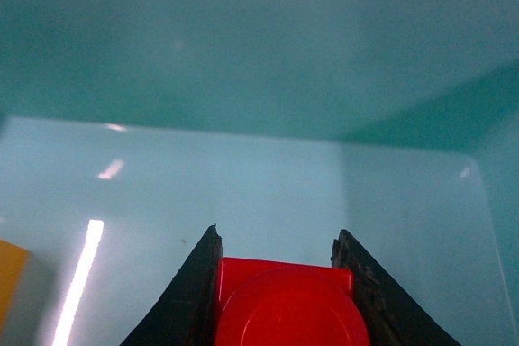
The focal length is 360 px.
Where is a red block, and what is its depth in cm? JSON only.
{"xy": [291, 321], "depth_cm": 6.6}
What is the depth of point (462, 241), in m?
0.165
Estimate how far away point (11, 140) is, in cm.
19.6
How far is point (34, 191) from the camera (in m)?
0.181
